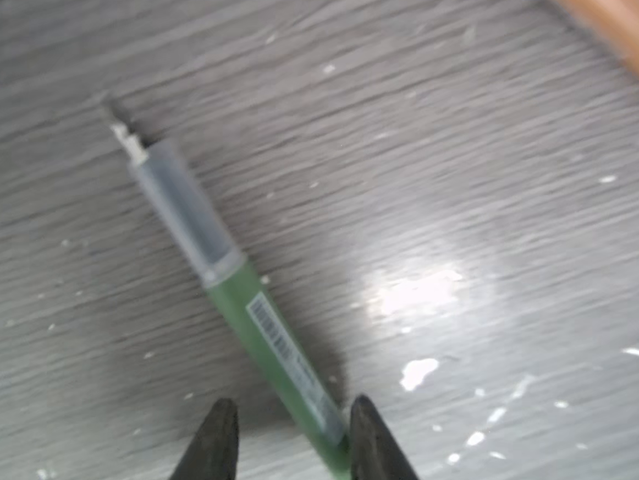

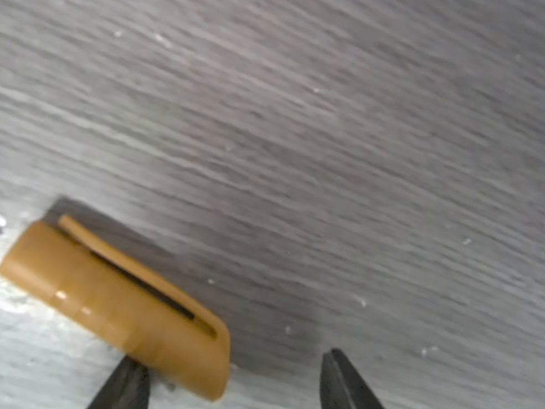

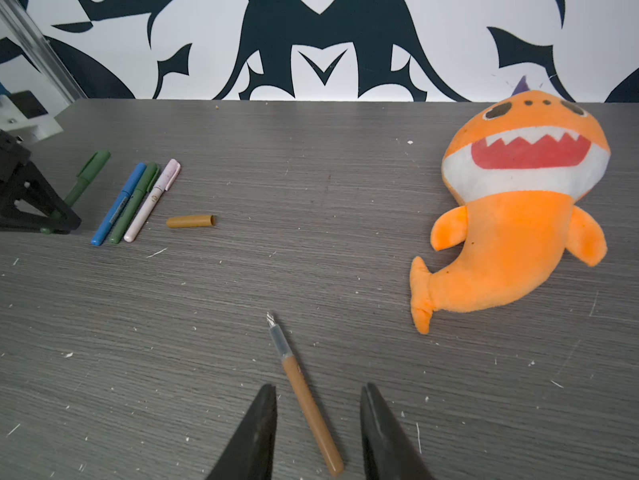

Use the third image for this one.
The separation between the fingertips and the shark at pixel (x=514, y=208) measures 21 centimeters.
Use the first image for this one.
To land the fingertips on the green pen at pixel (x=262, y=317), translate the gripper 1 centimeter left, 3 centimeters up and 1 centimeter forward.
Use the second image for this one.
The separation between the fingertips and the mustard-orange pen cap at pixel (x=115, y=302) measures 3 centimeters.
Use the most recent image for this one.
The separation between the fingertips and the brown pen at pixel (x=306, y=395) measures 13 centimeters.
